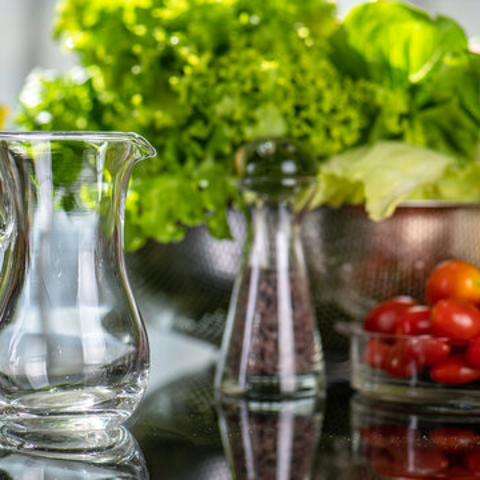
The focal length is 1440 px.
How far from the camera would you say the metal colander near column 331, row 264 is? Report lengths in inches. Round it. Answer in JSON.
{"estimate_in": 32}
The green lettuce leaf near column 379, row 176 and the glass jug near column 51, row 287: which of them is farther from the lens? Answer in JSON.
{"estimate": "green lettuce leaf"}
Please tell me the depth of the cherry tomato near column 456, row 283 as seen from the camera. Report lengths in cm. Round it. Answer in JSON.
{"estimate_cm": 74}
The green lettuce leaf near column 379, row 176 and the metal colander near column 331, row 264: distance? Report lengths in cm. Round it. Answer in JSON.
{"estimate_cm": 6}
